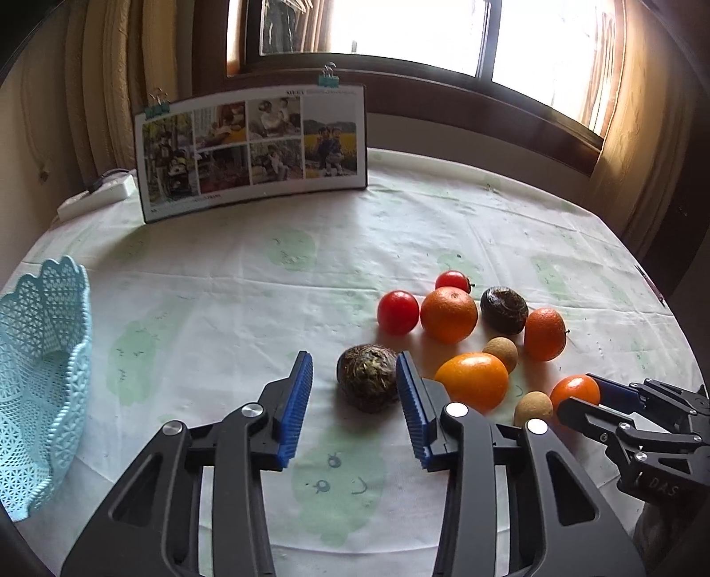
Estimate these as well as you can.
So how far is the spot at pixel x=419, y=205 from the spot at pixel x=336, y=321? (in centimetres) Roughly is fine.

21 cm or so.

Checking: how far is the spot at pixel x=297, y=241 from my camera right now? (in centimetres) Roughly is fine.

I'd estimate 25 cm.

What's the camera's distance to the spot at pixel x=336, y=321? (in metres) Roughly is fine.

About 0.18 m from the camera.

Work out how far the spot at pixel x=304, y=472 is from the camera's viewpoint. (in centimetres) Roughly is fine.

I'd say 11 cm.

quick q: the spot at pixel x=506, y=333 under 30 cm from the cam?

yes

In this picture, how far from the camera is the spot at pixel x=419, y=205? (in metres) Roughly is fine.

Roughly 0.32 m from the viewpoint.

